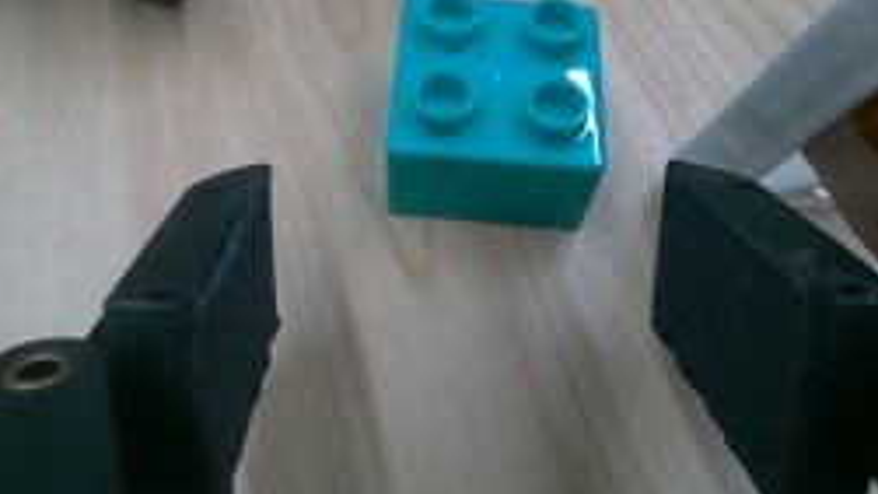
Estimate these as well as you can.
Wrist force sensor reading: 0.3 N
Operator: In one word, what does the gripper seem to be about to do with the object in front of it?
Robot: Grasp
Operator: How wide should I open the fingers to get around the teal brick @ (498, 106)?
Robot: 30 mm
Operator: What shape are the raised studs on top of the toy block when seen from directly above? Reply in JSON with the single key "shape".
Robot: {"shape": "round"}
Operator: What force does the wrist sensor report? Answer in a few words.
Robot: 0.3 N
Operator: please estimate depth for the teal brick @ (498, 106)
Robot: 111 mm
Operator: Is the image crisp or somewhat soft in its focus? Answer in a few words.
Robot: Somewhat soft
